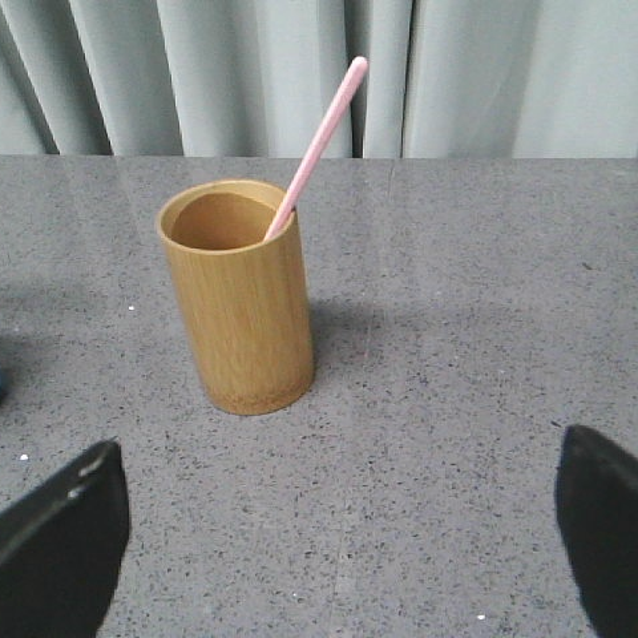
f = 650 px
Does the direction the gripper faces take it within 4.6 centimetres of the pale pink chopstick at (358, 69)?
no

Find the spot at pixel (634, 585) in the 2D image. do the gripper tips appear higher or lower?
higher

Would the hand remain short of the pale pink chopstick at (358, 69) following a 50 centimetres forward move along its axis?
no

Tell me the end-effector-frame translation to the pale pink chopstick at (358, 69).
right: 0.5 centimetres; up: 6.5 centimetres; forward: 23.3 centimetres

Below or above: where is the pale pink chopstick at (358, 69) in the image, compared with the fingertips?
above

